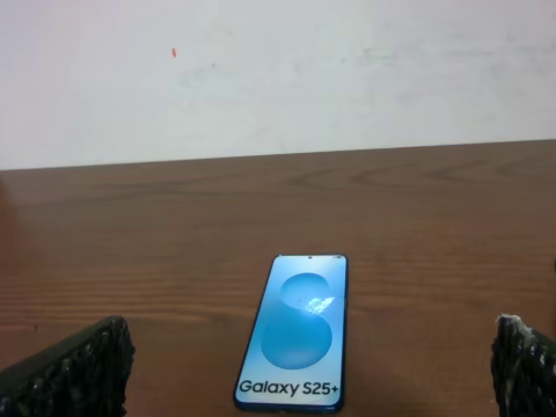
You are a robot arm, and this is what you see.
**Question:** How far must the jaws travel forward to reach the level of the phone near (291, 372)?
**Answer:** Around 11.9 centimeters to go.

**Question:** gripper cam: up or down to line up with the phone near (291, 372)?
**Answer:** Down, toward the phone near (291, 372).

**Question:** What's the sideways correction so the jaws line up with the phone near (291, 372)?
**Answer:** Around 1.9 centimeters to the left.

